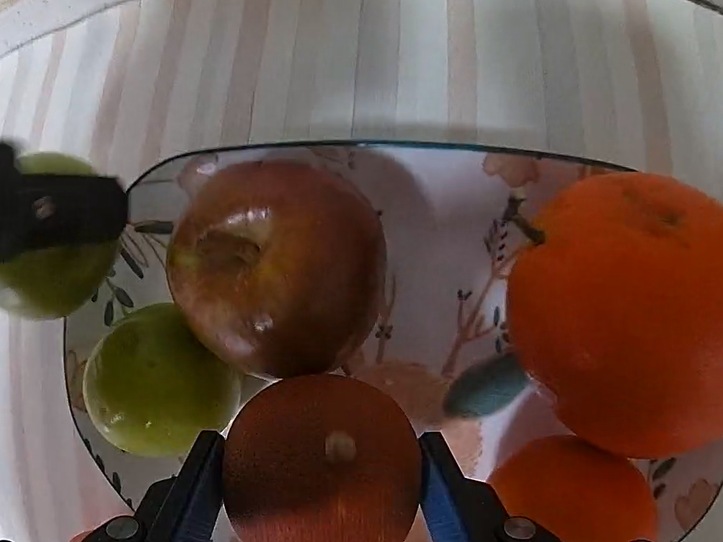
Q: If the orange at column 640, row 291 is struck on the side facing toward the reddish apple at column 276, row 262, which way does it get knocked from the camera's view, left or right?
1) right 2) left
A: 1) right
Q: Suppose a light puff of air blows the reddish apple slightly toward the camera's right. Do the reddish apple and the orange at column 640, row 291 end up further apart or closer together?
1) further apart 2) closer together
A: 2) closer together
